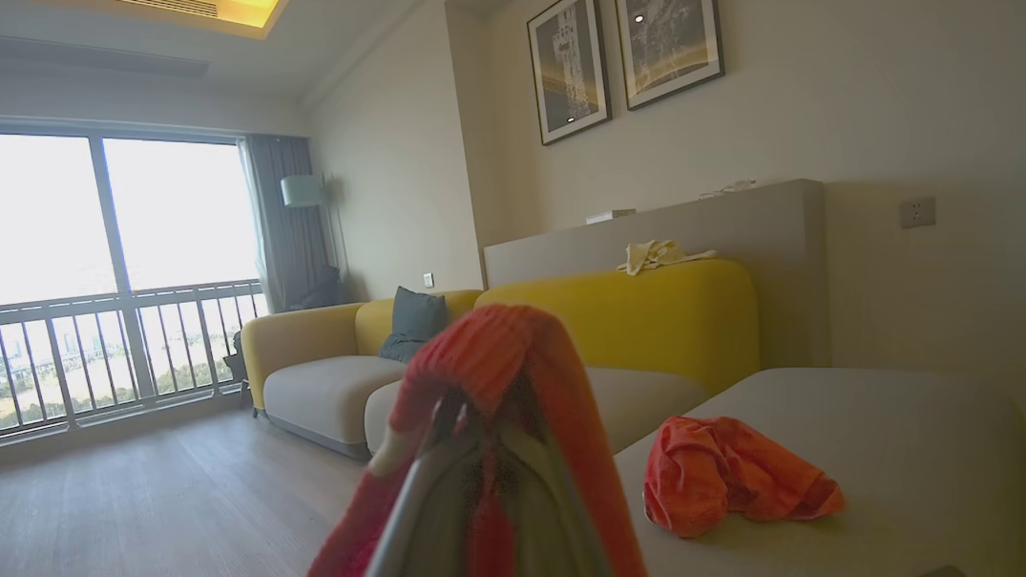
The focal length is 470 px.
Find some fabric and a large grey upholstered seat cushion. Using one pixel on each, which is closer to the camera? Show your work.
Fabric: pixel (720, 468), depth ≈ 54.7 cm
Large grey upholstered seat cushion: pixel (639, 396), depth ≈ 116.4 cm
Compare the depths: 54.7 < 116.4
Closer: fabric
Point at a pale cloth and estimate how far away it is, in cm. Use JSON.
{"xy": [652, 253], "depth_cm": 153.7}
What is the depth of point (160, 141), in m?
3.040
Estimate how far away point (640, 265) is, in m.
1.529
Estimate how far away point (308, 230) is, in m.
3.525
